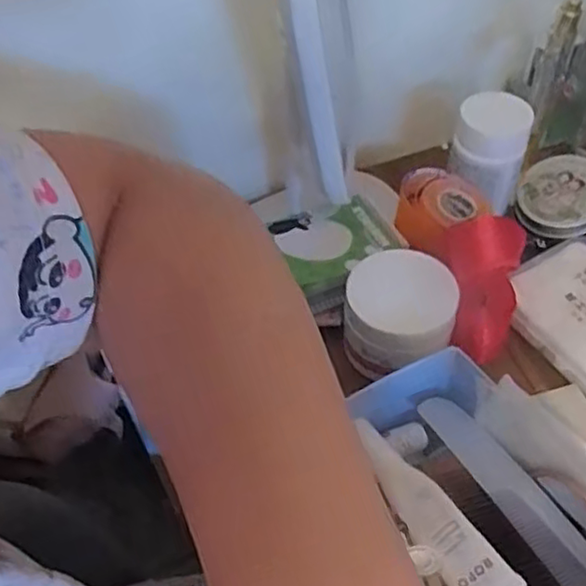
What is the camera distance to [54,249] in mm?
224

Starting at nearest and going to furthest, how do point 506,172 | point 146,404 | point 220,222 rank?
1. point 146,404
2. point 220,222
3. point 506,172

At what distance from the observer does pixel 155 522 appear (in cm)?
103.0

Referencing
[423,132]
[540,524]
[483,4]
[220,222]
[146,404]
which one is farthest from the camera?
[423,132]

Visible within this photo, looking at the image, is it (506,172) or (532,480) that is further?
(506,172)

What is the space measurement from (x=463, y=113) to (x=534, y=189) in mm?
91

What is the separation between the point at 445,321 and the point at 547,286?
10.9 centimetres

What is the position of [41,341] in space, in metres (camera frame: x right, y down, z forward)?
(-0.091, 0.018, 0.238)

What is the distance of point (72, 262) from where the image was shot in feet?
0.749

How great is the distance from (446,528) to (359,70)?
0.354 meters

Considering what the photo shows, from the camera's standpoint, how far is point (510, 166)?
48.0cm

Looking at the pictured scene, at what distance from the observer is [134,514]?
966 mm

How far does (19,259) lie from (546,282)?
0.364m

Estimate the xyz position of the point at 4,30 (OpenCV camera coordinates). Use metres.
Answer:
(-0.209, -0.188, 0.510)

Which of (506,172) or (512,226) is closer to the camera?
(512,226)

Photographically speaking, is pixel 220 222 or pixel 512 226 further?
pixel 512 226

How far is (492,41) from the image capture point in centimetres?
55.5

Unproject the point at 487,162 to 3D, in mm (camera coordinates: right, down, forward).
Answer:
(139, -91, 477)

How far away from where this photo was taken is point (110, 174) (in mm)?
247

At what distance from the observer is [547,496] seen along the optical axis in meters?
0.323

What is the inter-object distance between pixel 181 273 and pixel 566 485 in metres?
0.218

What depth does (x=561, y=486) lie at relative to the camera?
315 millimetres

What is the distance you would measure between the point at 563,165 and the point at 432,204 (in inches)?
4.62
